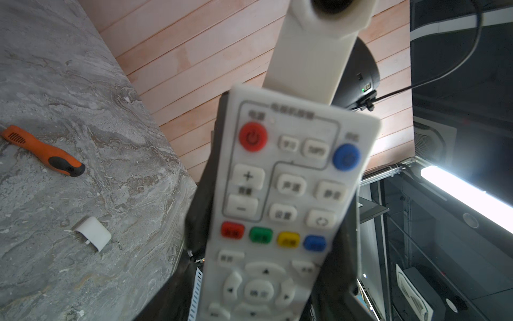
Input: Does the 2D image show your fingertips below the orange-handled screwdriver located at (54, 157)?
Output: yes
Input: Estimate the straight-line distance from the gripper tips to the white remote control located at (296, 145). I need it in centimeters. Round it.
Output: 7
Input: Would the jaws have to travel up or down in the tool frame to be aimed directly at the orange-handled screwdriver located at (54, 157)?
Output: down
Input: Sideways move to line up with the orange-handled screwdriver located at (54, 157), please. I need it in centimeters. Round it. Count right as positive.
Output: -31
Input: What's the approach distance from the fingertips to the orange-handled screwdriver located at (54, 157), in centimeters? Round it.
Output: 21
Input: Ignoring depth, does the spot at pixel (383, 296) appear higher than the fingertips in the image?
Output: no
